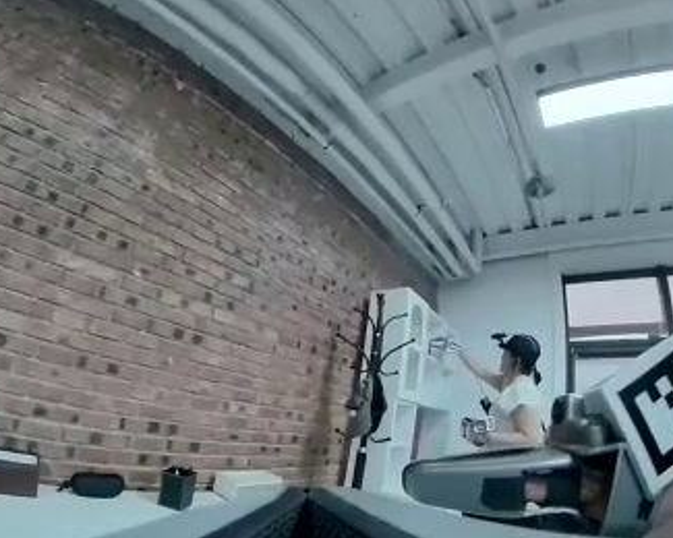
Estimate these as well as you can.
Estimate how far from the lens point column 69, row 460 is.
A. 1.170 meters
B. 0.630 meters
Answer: B.
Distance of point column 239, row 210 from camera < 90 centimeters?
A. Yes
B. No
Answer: B.
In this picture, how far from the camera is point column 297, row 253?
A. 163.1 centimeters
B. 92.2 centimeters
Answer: A.
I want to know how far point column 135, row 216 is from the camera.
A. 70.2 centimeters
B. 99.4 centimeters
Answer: B.
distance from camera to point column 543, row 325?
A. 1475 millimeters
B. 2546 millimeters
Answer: B.
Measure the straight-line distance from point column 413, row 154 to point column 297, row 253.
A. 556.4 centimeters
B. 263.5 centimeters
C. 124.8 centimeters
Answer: C.
